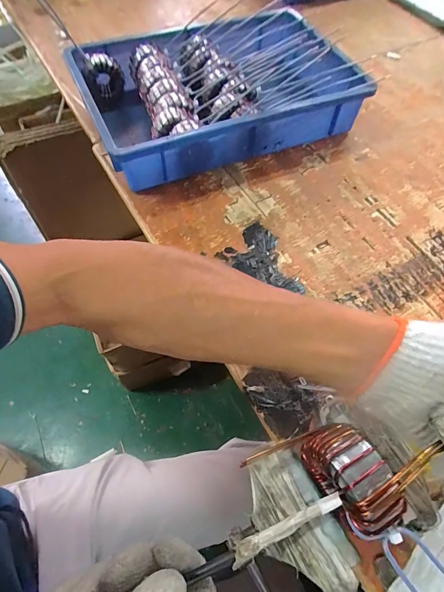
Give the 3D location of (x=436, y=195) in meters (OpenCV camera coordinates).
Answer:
(0.351, -0.160, 0.587)

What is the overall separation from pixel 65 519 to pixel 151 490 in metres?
0.106

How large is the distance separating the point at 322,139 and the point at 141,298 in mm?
546

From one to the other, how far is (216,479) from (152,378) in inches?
27.78

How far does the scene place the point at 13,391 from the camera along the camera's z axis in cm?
117.5

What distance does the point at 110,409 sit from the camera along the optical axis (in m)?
1.165

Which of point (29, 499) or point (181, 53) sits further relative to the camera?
point (181, 53)

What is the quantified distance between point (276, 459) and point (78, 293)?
0.182 metres

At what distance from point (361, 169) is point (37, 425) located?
3.812 ft

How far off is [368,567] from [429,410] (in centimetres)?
21.3

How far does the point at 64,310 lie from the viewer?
0.248 metres

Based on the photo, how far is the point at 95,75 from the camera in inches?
24.90

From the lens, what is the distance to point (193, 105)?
1.930 ft

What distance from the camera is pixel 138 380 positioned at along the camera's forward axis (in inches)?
43.84

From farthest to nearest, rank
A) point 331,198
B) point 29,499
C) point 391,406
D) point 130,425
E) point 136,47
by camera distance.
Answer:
point 130,425
point 136,47
point 331,198
point 29,499
point 391,406

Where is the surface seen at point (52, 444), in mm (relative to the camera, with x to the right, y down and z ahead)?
(-538, 477, 1085)

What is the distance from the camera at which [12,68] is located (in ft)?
3.774

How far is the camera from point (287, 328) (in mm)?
228

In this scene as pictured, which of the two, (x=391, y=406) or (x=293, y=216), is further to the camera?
(x=293, y=216)

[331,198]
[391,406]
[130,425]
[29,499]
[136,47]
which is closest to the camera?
[391,406]

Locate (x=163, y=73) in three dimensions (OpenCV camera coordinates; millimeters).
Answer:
(-94, -357, 620)

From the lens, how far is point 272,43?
0.691 meters

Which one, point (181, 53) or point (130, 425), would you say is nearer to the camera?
point (181, 53)
